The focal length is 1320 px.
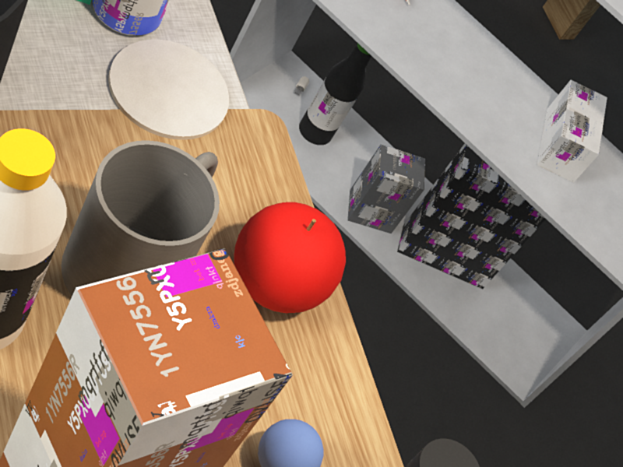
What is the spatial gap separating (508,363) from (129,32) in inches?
49.03

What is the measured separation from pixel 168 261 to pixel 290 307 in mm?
104

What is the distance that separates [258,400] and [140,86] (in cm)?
39.0

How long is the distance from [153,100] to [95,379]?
38.3cm

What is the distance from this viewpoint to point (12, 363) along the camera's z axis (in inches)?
31.04

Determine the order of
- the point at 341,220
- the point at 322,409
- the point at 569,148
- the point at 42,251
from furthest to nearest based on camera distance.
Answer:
the point at 341,220, the point at 569,148, the point at 322,409, the point at 42,251

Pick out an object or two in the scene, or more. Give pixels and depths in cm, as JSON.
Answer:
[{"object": "mug", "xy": [148, 206], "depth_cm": 85.1}]

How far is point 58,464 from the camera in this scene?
65.4 centimetres

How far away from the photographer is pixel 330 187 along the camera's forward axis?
7.022 feet

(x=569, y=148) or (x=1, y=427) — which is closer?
(x=1, y=427)

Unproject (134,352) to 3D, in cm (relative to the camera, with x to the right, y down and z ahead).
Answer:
(-7.8, 5.2, 57.9)

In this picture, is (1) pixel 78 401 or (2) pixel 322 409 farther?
(2) pixel 322 409

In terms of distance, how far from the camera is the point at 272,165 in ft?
3.12

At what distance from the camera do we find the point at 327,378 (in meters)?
0.87

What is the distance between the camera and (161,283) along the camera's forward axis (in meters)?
0.60

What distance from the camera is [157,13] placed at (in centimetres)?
95.8

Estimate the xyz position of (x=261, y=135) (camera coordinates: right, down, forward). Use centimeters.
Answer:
(-3.7, -7.2, 96.4)

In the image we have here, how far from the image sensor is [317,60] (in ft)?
7.57
